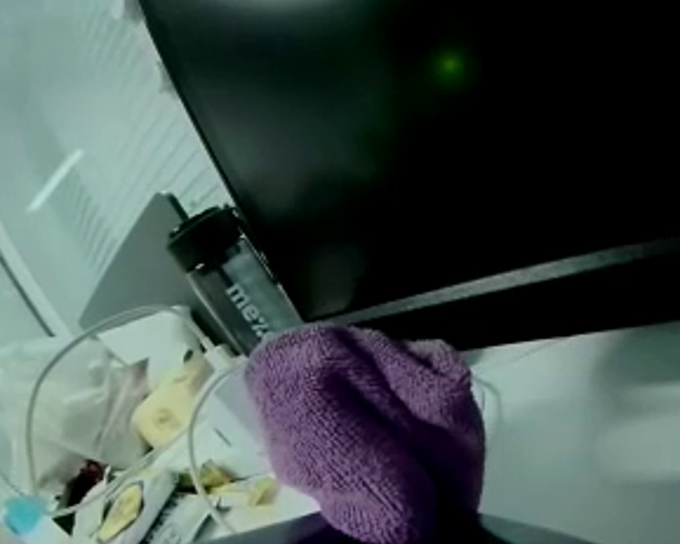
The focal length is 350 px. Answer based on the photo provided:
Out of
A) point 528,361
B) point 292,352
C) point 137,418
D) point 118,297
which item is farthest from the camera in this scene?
point 118,297

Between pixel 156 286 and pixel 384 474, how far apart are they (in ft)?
1.569

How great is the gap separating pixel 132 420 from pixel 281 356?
447 millimetres

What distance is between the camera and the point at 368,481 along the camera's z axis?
0.238ft

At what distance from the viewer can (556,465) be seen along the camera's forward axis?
13.0 cm

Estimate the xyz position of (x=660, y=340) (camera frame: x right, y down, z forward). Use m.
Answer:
(0.179, 0.034, 0.149)

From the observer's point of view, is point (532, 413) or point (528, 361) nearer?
point (532, 413)

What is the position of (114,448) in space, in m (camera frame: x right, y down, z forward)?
(-0.305, 0.217, 0.405)

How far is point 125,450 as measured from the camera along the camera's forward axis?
16.26 inches

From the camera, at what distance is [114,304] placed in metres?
0.625

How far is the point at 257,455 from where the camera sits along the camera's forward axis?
0.793 feet

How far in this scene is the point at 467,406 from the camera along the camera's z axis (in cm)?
8.4

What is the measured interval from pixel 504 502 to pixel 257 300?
0.264 metres

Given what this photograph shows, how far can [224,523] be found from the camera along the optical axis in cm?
22.4

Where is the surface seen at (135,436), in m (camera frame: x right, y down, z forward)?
(-0.279, 0.207, 0.421)

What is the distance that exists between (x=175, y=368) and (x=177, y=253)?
0.541 feet

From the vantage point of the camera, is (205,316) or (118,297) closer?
(205,316)

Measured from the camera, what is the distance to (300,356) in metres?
0.092

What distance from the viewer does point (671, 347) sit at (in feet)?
0.457

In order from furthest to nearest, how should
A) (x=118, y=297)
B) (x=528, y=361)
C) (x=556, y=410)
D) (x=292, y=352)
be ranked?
1. (x=118, y=297)
2. (x=528, y=361)
3. (x=556, y=410)
4. (x=292, y=352)

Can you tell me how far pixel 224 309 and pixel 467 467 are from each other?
0.294 metres

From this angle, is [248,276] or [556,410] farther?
[248,276]

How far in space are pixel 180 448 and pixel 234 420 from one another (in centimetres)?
11.4
